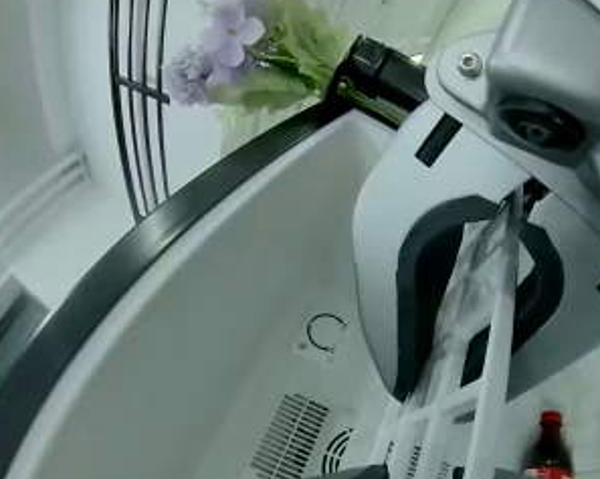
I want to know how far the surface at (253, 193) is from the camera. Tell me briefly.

The surface at (253, 193) has a depth from the camera of 16.4 cm.

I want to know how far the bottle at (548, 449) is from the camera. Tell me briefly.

The bottle at (548, 449) has a depth from the camera of 21.1 cm.

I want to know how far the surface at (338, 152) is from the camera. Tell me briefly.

The surface at (338, 152) has a depth from the camera of 23.2 cm.

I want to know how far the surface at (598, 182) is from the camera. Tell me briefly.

The surface at (598, 182) has a depth from the camera of 5.8 cm.

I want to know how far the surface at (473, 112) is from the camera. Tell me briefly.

The surface at (473, 112) has a depth from the camera of 8.4 cm.

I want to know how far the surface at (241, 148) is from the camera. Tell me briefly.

The surface at (241, 148) has a depth from the camera of 18.4 cm.

